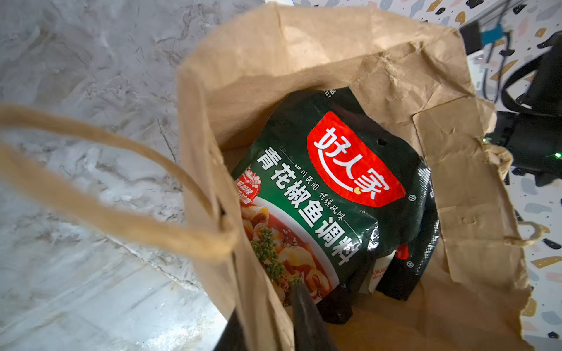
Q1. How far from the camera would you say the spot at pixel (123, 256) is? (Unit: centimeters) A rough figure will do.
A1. 26 cm

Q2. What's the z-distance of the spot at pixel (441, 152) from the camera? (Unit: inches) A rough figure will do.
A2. 8 in

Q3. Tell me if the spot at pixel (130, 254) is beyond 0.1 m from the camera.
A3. yes

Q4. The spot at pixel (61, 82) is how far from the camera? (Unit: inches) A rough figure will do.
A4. 10 in

